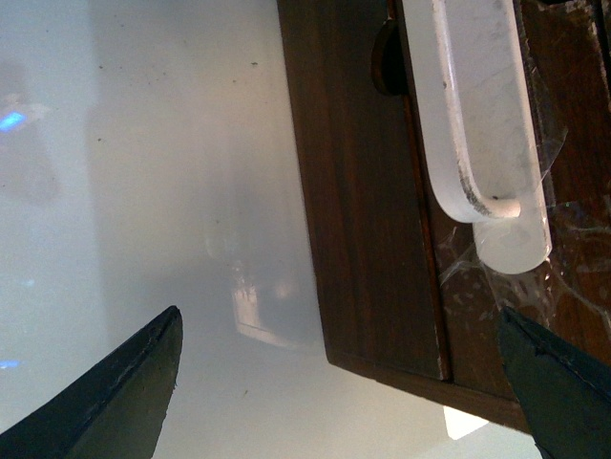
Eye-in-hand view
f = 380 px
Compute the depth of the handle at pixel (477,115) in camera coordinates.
14.2 centimetres
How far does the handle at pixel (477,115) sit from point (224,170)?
16.5 centimetres
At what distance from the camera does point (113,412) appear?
7.0 centimetres
